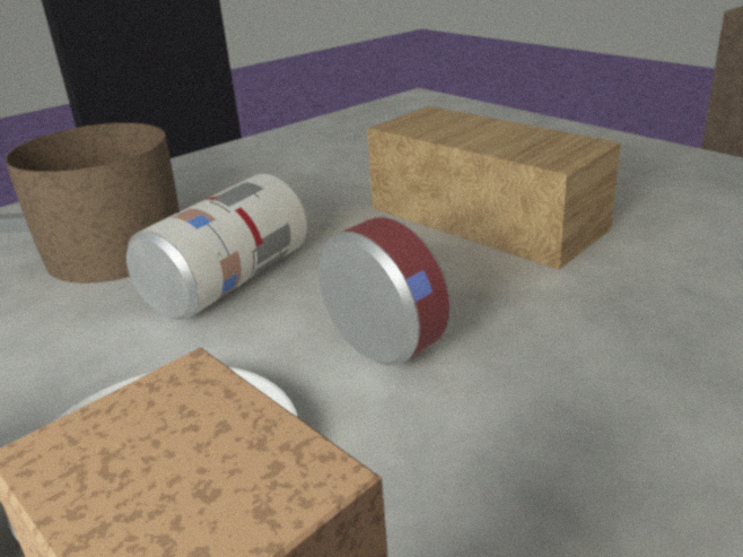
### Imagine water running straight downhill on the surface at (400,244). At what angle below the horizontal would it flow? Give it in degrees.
About 26°.

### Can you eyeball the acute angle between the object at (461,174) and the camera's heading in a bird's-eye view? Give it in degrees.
About 44°.

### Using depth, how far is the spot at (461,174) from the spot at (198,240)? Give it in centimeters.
About 20.8 cm.

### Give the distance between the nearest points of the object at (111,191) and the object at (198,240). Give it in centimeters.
About 3.4 cm.

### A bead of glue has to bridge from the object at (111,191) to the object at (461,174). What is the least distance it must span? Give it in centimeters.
About 16.4 cm.

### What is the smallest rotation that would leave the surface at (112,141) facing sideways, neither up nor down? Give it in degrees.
About 0°.

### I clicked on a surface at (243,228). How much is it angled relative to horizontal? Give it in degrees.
About 56°.

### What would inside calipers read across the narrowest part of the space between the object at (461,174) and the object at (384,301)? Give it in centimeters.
About 13.3 cm.

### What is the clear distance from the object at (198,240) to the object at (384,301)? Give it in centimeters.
About 7.4 cm.

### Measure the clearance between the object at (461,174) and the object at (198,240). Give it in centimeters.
About 9.6 cm.

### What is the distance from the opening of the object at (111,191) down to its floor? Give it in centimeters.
About 9.0 cm.

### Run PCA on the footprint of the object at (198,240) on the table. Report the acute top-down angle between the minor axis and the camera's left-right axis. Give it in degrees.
About 36°.

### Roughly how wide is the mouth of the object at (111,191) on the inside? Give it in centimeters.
About 11.2 cm.

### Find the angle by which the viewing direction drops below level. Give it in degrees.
About 30°.

